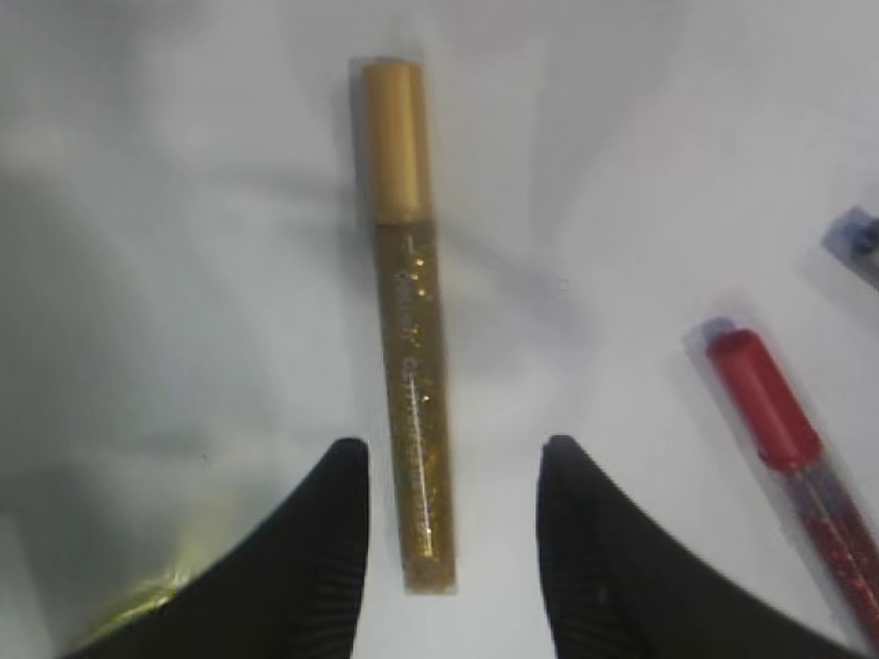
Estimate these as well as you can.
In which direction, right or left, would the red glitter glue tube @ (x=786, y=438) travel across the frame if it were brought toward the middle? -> Left.
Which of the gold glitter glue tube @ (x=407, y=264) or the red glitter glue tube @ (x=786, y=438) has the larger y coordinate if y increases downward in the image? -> The red glitter glue tube.
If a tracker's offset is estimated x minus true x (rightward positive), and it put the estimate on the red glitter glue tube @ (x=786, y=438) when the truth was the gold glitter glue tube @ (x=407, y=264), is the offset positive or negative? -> Positive.
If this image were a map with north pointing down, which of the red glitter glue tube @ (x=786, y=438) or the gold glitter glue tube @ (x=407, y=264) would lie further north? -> The red glitter glue tube.
